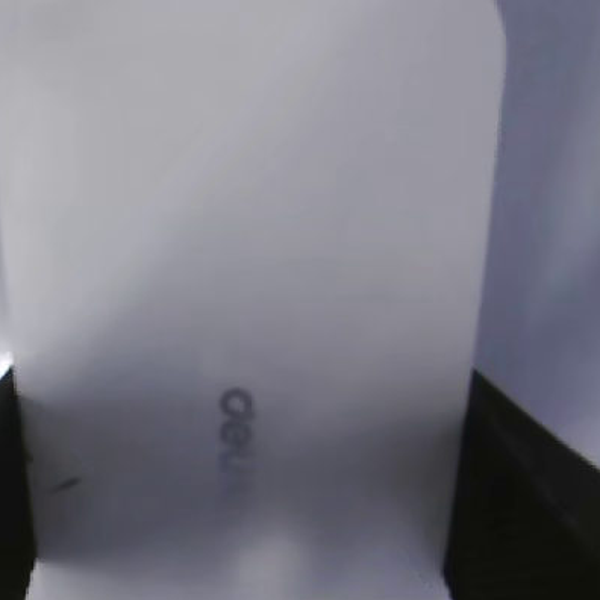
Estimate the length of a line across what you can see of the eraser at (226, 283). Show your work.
Physical size ≈ 6.2 cm
Edges: (8, 283), (482, 283)
Size in pixels = 482 − 8 = 474 px
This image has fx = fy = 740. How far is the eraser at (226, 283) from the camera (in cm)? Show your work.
Distance from the camera = focal length × physical size ÷ size in pixels = 740 × 6.2 ÷ 474 = 9.7 cm
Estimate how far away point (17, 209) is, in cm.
9.7
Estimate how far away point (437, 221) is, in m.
0.095
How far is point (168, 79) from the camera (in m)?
0.092
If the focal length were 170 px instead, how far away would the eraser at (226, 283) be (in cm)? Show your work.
Distance from the camera = focal length × physical size ÷ size in pixels = 170 × 6.2 ÷ 474 = 2.2 cm
